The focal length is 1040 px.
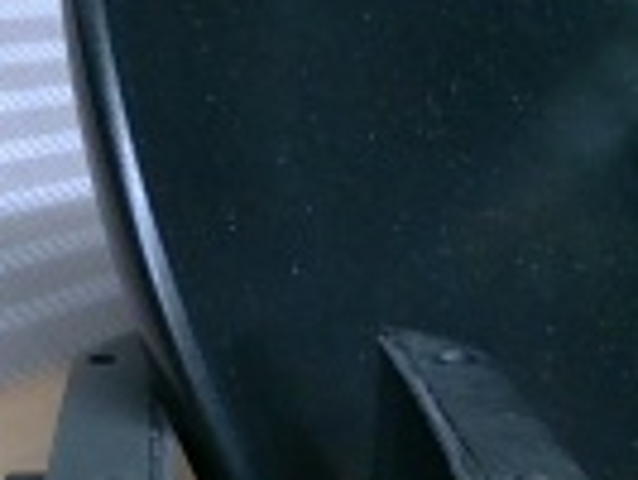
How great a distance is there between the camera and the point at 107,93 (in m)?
0.097

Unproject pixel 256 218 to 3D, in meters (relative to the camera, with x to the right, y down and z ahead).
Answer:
(-0.009, -0.003, 0.145)

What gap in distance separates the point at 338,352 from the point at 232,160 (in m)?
0.031

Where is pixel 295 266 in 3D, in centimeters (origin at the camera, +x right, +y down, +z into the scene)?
(-0.4, 0.4, 14.9)

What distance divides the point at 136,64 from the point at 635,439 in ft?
0.398

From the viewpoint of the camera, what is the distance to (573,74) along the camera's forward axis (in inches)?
8.63

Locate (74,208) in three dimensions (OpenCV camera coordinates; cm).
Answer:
(-6.0, -0.7, 24.9)

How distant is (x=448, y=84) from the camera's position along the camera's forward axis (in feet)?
0.643

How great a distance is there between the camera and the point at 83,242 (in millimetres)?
246

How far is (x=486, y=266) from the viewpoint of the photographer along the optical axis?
187mm

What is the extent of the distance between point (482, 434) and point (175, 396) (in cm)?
2.6

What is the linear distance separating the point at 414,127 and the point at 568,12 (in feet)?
0.183

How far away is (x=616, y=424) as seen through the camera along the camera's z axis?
195 millimetres

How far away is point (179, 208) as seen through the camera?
0.411 ft

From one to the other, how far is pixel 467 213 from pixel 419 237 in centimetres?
1.5

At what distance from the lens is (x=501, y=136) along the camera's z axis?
7.93 inches

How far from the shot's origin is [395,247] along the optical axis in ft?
0.569
